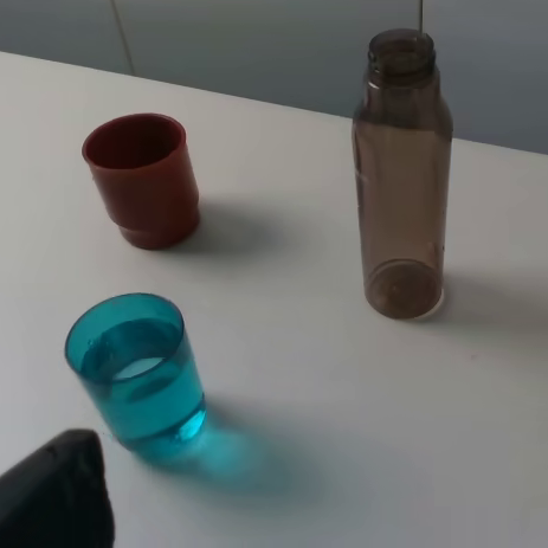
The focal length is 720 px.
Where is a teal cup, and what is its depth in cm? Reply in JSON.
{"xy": [137, 376], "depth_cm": 41.3}
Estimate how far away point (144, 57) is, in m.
0.994
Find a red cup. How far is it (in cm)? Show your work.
Pixel: (143, 179)
Opposite edges: (122, 116), (178, 243)
Span in the image = √((178 - 122)² + (243 - 116)²) = 139 px
Actual span ≈ 11.4 cm
Distance from the camera = focal length × actual span / span in the image = 720 × 11.4 / 139 = 59.1 cm
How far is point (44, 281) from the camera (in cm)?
58.9
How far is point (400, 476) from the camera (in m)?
0.465
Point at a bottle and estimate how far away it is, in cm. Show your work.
Pixel: (403, 181)
Opposite edges: (355, 173), (449, 173)
Span in the image = 449 - 355 = 94 px
Actual span ≈ 6.2 cm
Distance from the camera = focal length × actual span / span in the image = 720 × 6.2 / 94 = 47.5 cm
